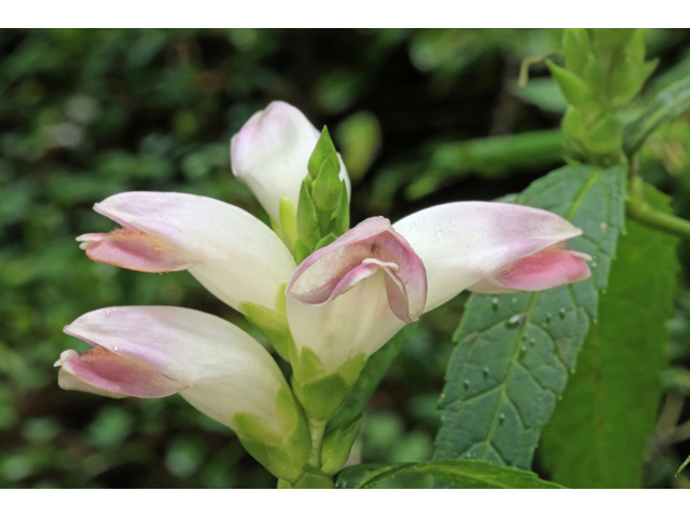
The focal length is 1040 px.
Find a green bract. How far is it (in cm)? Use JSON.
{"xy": [321, 202], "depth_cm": 11.9}
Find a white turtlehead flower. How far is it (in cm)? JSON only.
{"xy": [276, 154], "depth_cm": 13.1}
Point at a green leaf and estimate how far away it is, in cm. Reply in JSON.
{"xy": [529, 331], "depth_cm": 14.4}
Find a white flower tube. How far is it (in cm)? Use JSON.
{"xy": [191, 373], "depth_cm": 11.8}
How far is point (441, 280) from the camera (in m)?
0.119
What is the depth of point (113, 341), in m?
0.114
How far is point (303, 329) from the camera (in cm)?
11.7
